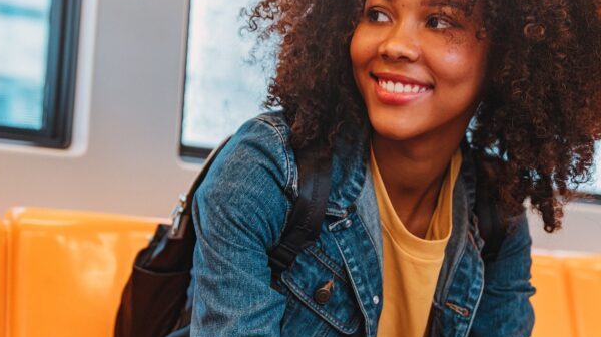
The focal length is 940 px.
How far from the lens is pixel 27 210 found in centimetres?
207

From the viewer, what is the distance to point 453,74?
1.49m

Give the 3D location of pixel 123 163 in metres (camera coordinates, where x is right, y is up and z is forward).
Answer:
(-0.49, 0.01, 2.62)

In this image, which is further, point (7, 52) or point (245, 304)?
point (7, 52)

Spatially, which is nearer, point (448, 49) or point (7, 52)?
point (448, 49)

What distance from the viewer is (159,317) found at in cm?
156

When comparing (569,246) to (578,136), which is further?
(569,246)

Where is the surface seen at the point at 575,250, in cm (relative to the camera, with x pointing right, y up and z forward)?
(92, -27, 316)

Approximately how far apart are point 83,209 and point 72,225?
0.53 meters

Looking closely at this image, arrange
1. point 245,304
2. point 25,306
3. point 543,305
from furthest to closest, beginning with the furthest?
1. point 543,305
2. point 25,306
3. point 245,304

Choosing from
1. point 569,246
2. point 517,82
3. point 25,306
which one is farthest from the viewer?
point 569,246

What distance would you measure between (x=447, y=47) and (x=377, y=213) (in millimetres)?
282

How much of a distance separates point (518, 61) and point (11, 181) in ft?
4.89

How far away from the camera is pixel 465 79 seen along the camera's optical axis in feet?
4.98

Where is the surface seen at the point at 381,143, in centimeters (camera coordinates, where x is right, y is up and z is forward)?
(13, 4, 157)

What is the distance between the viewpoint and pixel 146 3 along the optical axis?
2.66 m

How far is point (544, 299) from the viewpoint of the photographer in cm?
238

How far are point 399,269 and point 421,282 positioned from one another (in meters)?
0.04

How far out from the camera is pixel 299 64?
5.12ft

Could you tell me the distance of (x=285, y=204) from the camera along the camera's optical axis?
1407 millimetres

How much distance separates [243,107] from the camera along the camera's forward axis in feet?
9.93

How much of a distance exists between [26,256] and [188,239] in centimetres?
65

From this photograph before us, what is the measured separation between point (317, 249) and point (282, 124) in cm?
20
